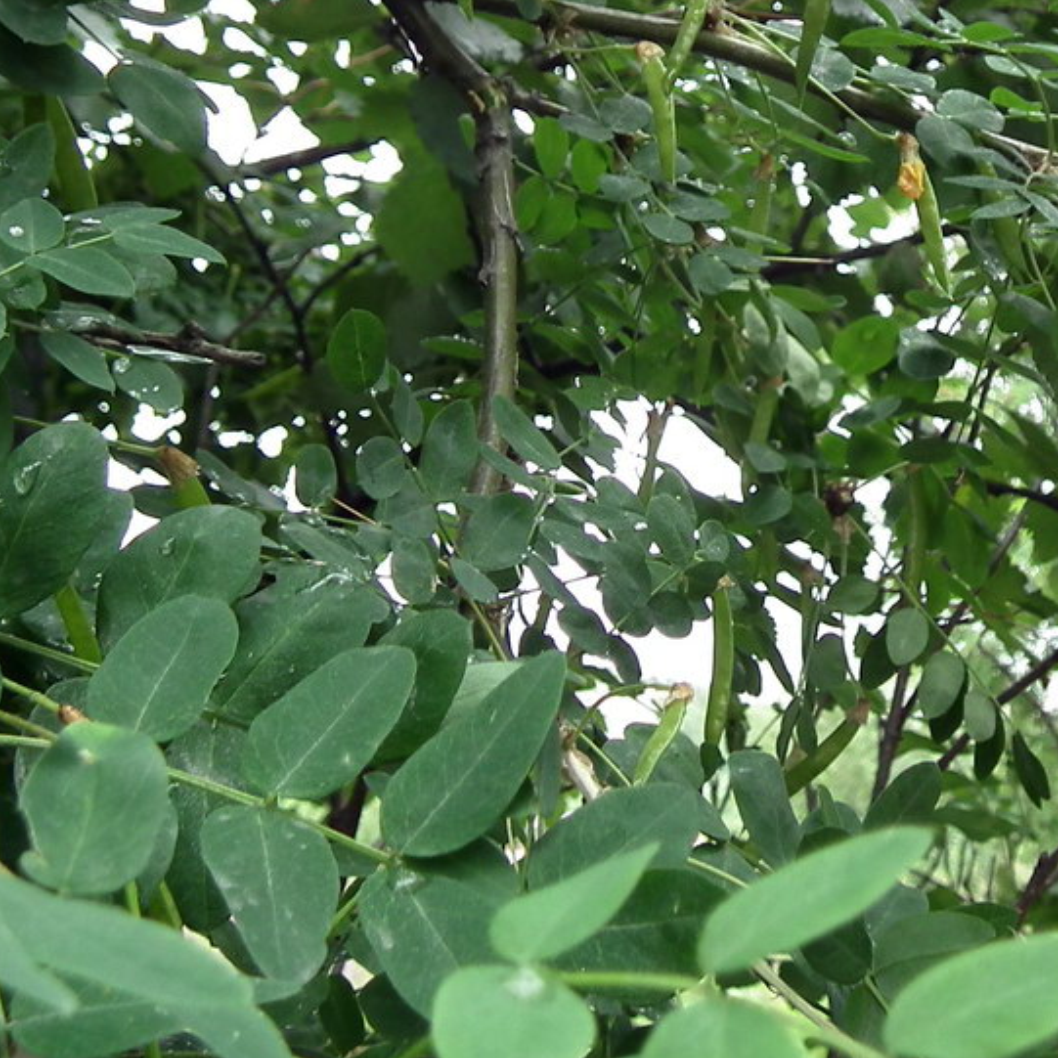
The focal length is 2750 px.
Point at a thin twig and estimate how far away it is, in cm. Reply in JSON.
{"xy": [495, 270], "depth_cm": 48.9}
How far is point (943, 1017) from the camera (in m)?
0.237
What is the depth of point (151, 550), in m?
0.321
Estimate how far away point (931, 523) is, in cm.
53.5
